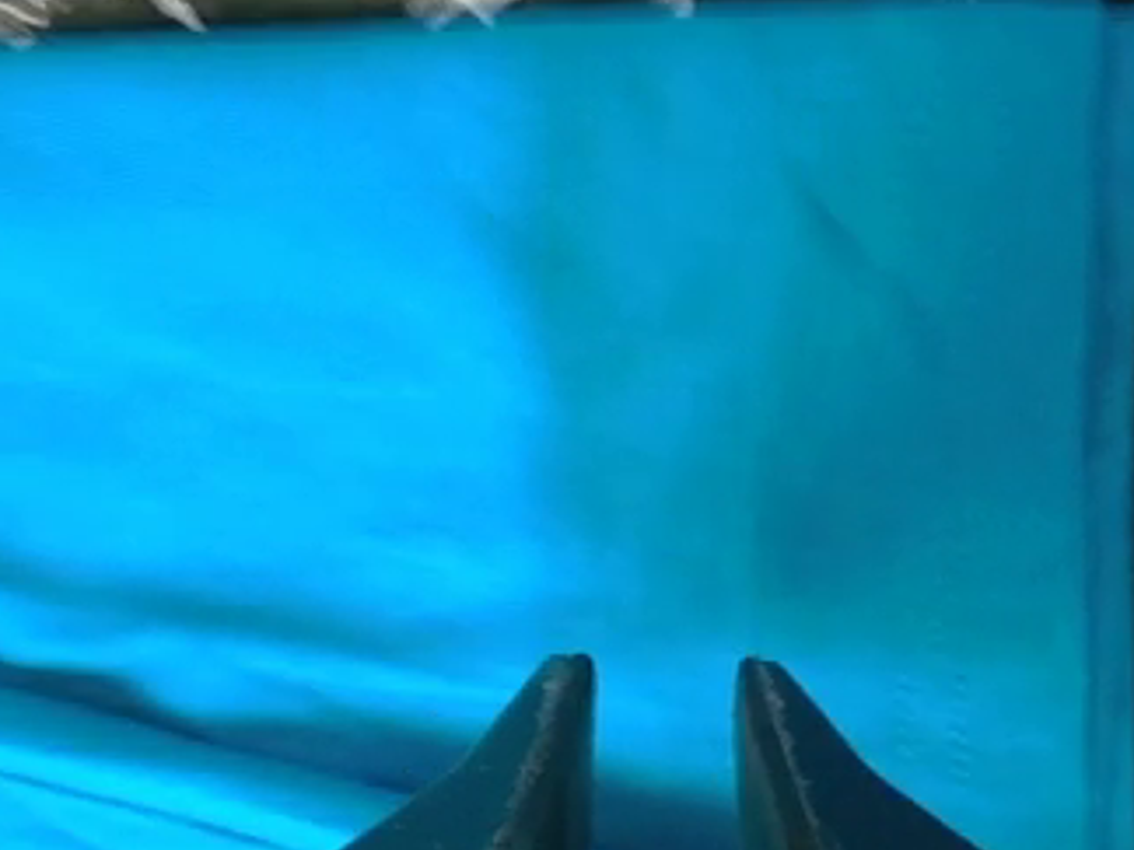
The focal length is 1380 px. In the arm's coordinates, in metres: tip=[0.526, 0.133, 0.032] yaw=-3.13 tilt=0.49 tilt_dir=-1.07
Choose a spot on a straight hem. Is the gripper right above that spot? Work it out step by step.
Straight hem: pixel (1097, 428)
Where the gripper would land: (696, 611)
Error right in the picture ≈ 0.043 m
Error up in the picture ≈ 0.027 m
Picture right, in the arm's axes = (cos(yaw), sin(yaw)) = (cos(-3.13), sin(-3.13)) = (-1.000, -0.012)
Picture up, in the arm's axes = (-sin(yaw), cos(yaw)) = (0.012, -1.000)
Move = error right * picture right + error up * picture up = 0.043 * (-1.000, -0.012) + 0.027 * (0.012, -1.000) = (-0.043, -0.028) m
Target = tip + move = (0.526, 0.133) + (-0.043, -0.028) = (0.483, 0.105) m
Length of the move = sqrt((-0.043)^2 + (-0.028)^2) = 0.051 m
Lined up (within 0.02 m)? 0.051 >= 0.02, so no
